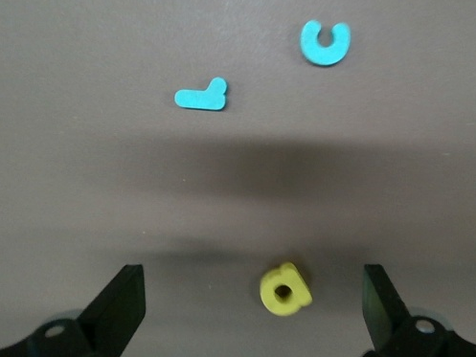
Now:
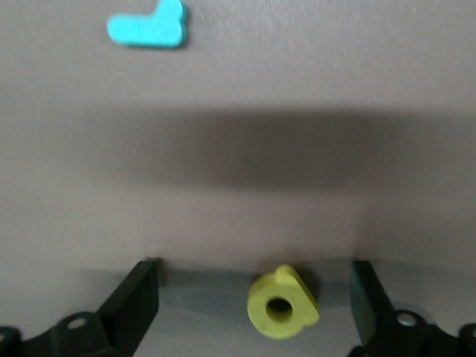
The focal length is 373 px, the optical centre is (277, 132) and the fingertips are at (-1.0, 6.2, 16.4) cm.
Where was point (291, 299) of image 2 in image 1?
[291, 286]
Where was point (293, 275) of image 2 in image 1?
[293, 268]
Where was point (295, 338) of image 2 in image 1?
[294, 315]
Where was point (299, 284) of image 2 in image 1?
[298, 275]
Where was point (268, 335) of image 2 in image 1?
[274, 312]
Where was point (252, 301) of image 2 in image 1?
[264, 287]
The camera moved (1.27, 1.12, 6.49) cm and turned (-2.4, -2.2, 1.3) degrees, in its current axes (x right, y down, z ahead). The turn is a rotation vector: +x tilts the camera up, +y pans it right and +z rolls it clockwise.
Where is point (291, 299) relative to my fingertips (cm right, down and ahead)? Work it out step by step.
In image 1: (291, 286)
Lens distortion: small
With the camera's turn undone = (291, 286) rotated by (2.4, 2.2, -1.3) degrees = (308, 268)
Disparity in y = 268 - 299 = -31 px
Pixels from centre = 268 - 132 = 136 px
Depth = (focal length · move down - pixels from centre · move ahead) / disparity = (373 · 1.12 - 136 · 6.49) / (-31) = (417.76 - 882.64) / (-31) = -464.88 / (-31) = 15.0 cm
Right of the camera = (x - centre x) · depth / focal length = (291 - 277) · 15.0 / 373 = 0.6 cm
Down from the camera = (y - centre y) · depth / focal length = (299 - 132) · 15.0 / 373 = 6.7 cm
Offset = (right, down, depth) - fingertips = (0.6, 6.7, 15.0) - (-1.0, 6.2, 16.4) = (1.6, 0.5, -1.4) cm
If I closed now, would that point be between the fingertips? yes
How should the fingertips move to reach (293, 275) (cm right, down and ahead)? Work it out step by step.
In image 1: (293, 268)
Lens distortion: small
With the camera's turn undone = (293, 268) rotated by (2.4, 2.2, -1.3) degrees = (310, 250)
Disparity in y = 250 - 275 = -25 px
Pixels from centre = 250 - 132 = 118 px
Depth = (focal length · move down - pixels from centre · move ahead) / disparity = (373 · 1.12 - 118 · 6.49) / (-25) = (417.76 - 765.82) / (-25) = -348.06 / (-25) = 13.9 cm
Right of the camera = (x - centre x) · depth / focal length = (293 - 277) · 13.9 / 373 = 0.6 cm
Down from the camera = (y - centre y) · depth / focal length = (275 - 132) · 13.9 / 373 = 5.3 cm
Offset = (right, down, depth) - fingertips = (0.6, 5.3, 13.9) - (-1.0, 6.2, 16.4) = (1.6, -0.9, -2.5) cm
If I closed now, would that point be between the fingertips? maybe
